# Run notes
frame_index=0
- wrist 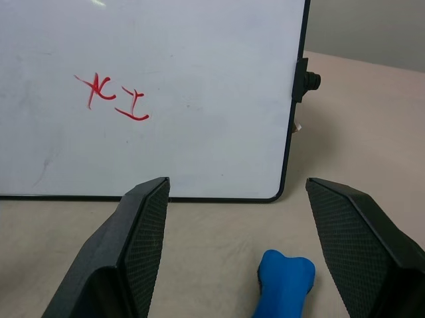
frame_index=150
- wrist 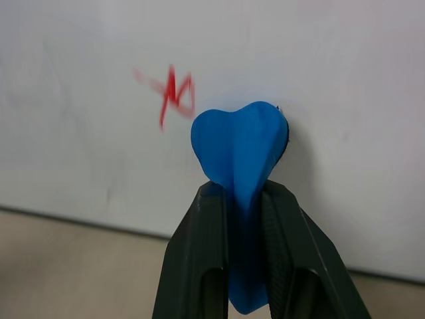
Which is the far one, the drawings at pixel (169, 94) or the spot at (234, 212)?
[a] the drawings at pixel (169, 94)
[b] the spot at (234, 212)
[a]
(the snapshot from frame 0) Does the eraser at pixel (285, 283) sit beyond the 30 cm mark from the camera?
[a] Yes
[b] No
[b]
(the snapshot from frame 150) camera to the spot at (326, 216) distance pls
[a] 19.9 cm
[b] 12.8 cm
[b]
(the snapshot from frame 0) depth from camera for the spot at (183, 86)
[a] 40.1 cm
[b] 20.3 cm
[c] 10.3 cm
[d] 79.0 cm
[b]
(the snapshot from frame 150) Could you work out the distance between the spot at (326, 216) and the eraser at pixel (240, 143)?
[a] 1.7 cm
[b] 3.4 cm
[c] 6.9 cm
[c]
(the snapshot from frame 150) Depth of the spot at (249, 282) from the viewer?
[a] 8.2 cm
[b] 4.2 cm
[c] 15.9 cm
[a]
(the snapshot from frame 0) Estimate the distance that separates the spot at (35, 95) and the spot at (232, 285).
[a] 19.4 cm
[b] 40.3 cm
[a]
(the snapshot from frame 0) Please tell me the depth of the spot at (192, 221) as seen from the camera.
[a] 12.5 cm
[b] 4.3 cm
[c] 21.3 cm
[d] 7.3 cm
[c]
